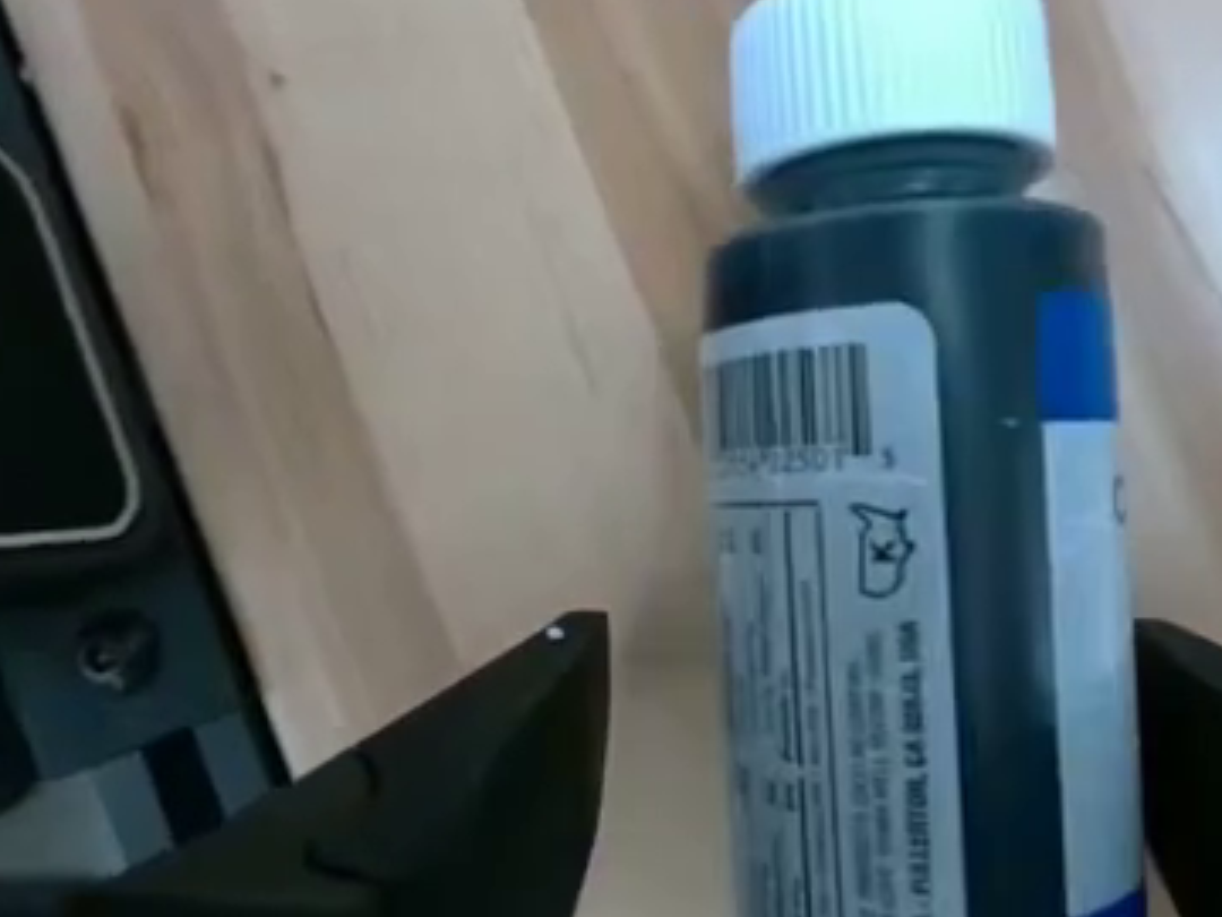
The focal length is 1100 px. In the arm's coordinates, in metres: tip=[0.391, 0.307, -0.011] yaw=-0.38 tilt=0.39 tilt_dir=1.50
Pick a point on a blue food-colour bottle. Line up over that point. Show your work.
Blue food-colour bottle: at (911, 395)
Going straight down, the gripper lands at: (874, 659)
Offset right in the image ≈ 0.003 m
Offset up in the image ≈ 0.024 m
Image right, in the arm's axes = (cos(yaw), sin(yaw)) = (cos(-0.38), sin(-0.38)) = (0.929, -0.371)
Image up, in the arm's axes = (-sin(yaw), cos(yaw)) = (0.371, 0.929)
Move = offset right × image right + offset up × image up = 0.003 × (0.929, -0.371) + 0.024 × (0.371, 0.929) = (0.012, 0.021) m
Goal = tip + move = (0.391, 0.307) + (0.012, 0.021) = (0.403, 0.328) m
Distance to move = √(0.012² + 0.021²) = 0.024 m
Lined up to begin with (within 0.02 m)? 0.024 ≥ 0.02, so no
